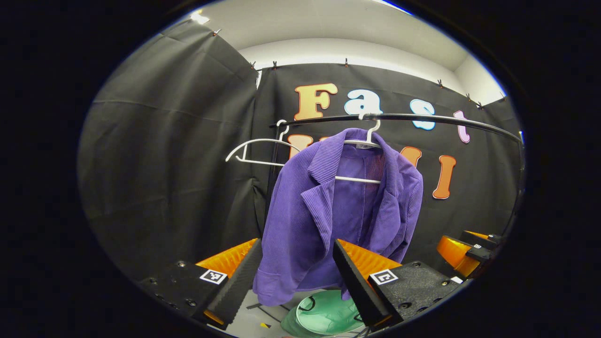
Operator: the spot at (240, 269) further than 60 mm from cam
1) Yes
2) No
Robot: 1)
Operator: i need the depth for the spot at (371, 269)
1) 77 mm
2) 145 mm
Robot: 1)
Operator: What is the direct line distance between the spot at (371, 269) and the spot at (240, 269)?
1) 93 mm
2) 185 mm
Robot: 1)
